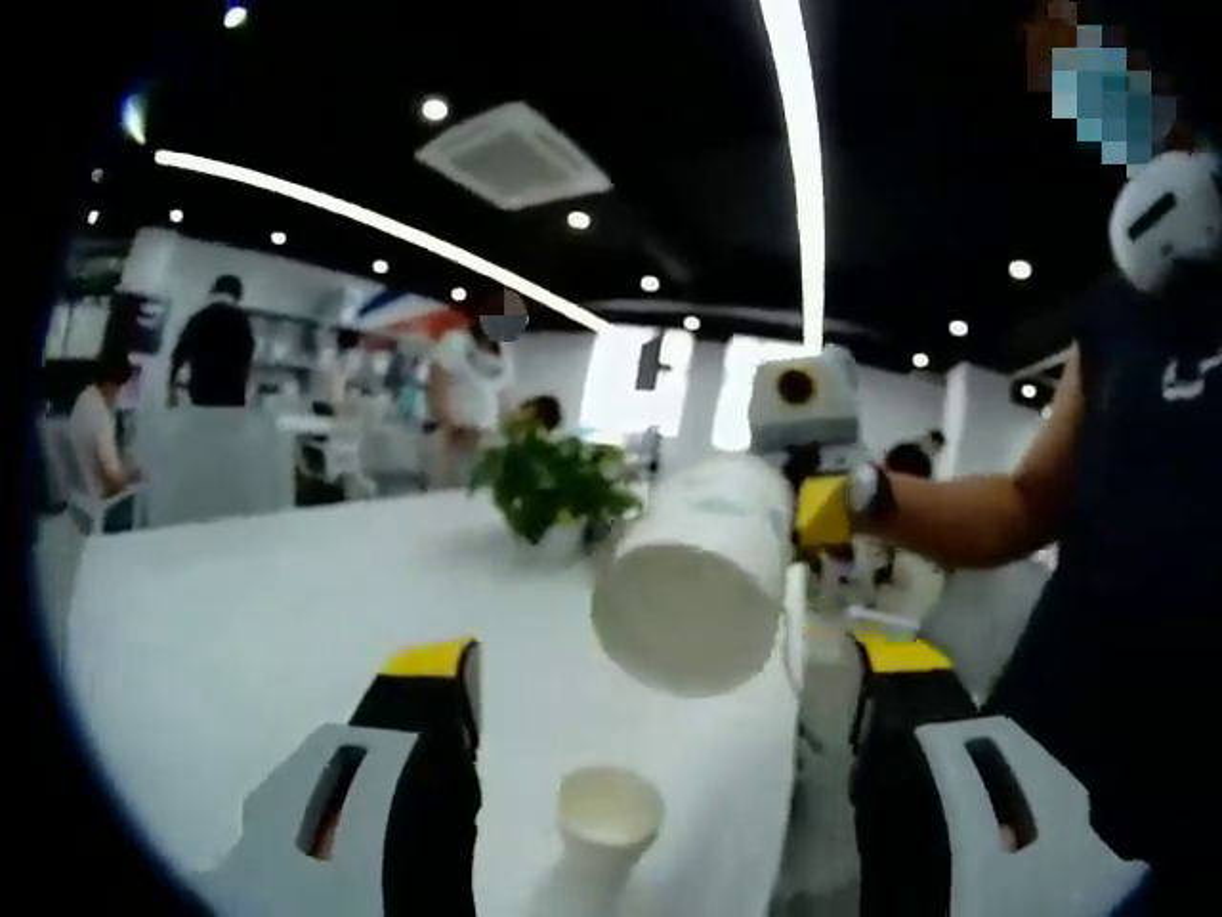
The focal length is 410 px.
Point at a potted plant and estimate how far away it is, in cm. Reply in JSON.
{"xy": [554, 486], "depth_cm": 78.3}
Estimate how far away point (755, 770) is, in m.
0.352
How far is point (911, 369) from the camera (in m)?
4.908
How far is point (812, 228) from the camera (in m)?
2.133
